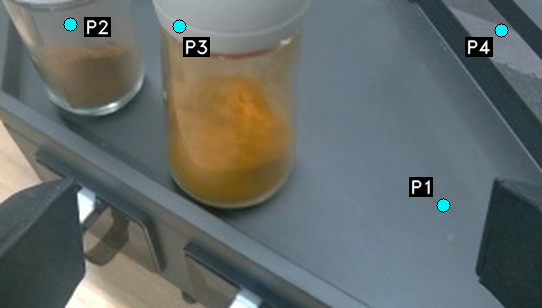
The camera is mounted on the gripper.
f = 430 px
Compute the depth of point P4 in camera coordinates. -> About 155.4 centimetres.
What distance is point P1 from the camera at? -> 22.5 centimetres, roughly.
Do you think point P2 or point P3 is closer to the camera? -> Point P3.
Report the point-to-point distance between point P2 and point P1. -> Looks like 19.8 centimetres.
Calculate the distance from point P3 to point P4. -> Close to 168.6 centimetres.
